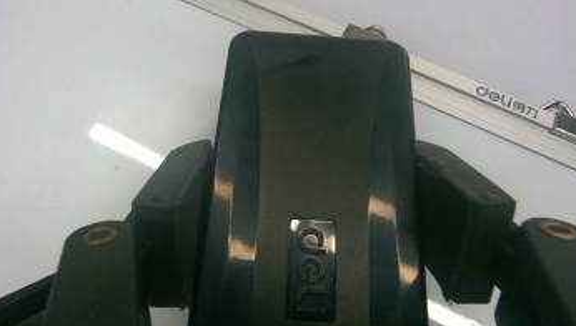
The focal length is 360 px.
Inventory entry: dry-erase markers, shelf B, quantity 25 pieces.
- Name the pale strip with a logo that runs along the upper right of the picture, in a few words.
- A whiteboard's frame edge
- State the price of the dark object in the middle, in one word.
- Unknown
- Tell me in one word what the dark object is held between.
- Jaws
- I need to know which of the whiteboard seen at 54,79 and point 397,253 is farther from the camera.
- I think the whiteboard seen at 54,79.
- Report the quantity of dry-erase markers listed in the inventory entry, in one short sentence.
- The entry lists 25 pieces.
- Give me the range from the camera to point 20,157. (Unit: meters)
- Maybe 0.111 m.
